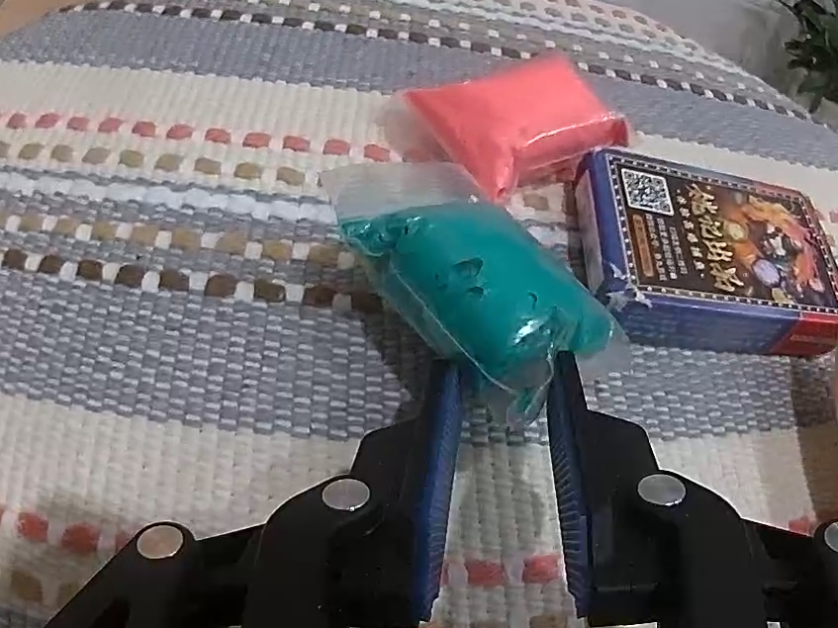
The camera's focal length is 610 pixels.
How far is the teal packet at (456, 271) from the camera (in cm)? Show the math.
True size ≈ 3.2 cm
Opposite edges: (406, 322), (512, 216)
Apparent size = √((512 − 406)² + (322 − 216)²) = 150 px
Depth = focal length × true size / apparent size = 610 × 3.2 / 150 = 13.0 cm
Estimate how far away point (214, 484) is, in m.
0.112
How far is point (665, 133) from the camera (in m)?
0.244
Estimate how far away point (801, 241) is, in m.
0.189
